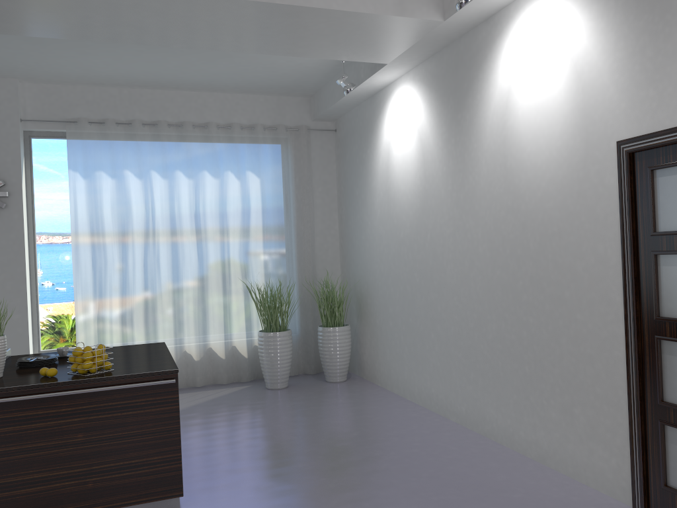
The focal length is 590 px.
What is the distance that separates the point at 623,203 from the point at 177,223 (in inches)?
196

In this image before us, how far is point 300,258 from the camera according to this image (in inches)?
289

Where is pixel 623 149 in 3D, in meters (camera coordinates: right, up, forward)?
(1.58, 0.58, 3.24)

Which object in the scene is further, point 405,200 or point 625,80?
point 405,200

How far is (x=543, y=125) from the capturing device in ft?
12.7

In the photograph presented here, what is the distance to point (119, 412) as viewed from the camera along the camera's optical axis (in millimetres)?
3388

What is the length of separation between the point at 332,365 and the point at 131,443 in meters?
3.55

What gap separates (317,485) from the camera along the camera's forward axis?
12.5 feet

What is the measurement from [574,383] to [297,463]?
1.99m

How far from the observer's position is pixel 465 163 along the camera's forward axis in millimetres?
4749

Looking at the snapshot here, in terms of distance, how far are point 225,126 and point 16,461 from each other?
468 centimetres

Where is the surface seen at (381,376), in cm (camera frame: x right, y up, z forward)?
(47, -135, 651)

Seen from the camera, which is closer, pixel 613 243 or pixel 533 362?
pixel 613 243

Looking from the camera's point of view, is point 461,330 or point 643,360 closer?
point 643,360

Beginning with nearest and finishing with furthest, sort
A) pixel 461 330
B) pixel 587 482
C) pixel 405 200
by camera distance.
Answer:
pixel 587 482 → pixel 461 330 → pixel 405 200

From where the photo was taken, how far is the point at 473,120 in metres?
4.62

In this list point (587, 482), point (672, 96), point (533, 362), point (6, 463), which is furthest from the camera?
point (533, 362)

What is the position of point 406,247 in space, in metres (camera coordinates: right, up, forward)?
(0.67, 0.06, 5.80)

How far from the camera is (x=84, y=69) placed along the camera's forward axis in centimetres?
600

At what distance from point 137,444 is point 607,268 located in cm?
292

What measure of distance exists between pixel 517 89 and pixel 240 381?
4.67m

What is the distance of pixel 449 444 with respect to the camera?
451 centimetres

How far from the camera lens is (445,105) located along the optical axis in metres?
5.00
